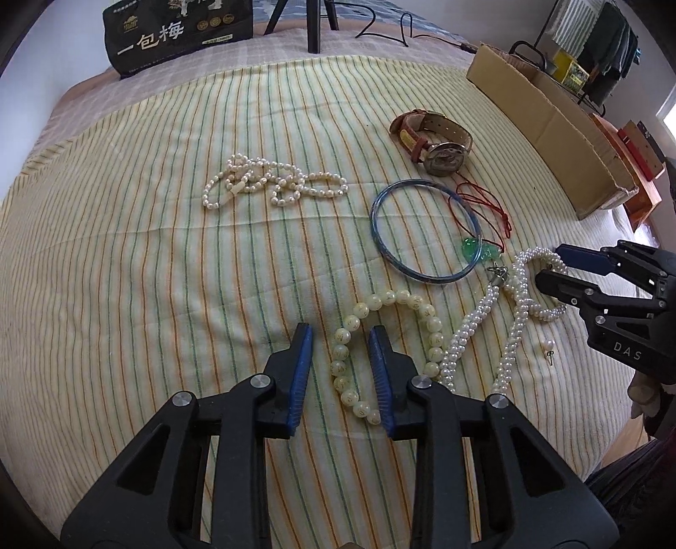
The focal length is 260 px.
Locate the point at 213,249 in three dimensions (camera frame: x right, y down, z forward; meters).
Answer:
(-0.065, -0.009, 0.124)

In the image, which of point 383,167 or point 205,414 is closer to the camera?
point 205,414

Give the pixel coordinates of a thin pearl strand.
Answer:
(265,180)

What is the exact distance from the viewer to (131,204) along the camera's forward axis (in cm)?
12.8

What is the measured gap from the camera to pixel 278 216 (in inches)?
5.34

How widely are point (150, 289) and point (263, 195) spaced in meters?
0.082

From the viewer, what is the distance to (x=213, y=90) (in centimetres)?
18.4

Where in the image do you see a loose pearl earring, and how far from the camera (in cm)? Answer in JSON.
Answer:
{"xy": [548, 346], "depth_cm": 12.4}

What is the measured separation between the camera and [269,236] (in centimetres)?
13.1

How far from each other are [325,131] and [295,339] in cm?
14.2

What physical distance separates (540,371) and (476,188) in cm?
13.5

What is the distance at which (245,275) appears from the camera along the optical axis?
12.1cm

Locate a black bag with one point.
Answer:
(177, 33)

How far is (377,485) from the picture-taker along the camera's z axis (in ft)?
0.290

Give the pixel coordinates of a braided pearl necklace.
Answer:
[519, 295]

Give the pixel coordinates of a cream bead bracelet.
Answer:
[351, 322]

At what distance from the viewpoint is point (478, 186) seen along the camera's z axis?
6.48 inches

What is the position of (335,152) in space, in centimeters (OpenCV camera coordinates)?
(-0.2, -7.5, 15.9)

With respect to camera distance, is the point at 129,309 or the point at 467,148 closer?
the point at 129,309

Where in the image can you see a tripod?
[314, 25]

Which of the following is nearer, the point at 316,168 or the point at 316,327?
the point at 316,327

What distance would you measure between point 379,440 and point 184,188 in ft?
0.576

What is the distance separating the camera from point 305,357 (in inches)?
3.74
